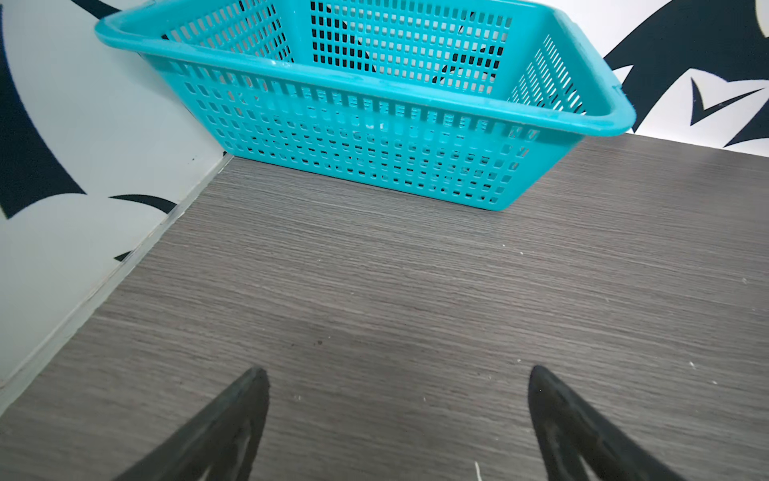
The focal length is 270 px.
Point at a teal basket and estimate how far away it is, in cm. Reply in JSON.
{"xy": [439, 101], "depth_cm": 15.6}
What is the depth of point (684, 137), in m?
0.39
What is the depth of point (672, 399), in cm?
16.5
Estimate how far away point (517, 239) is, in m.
0.23
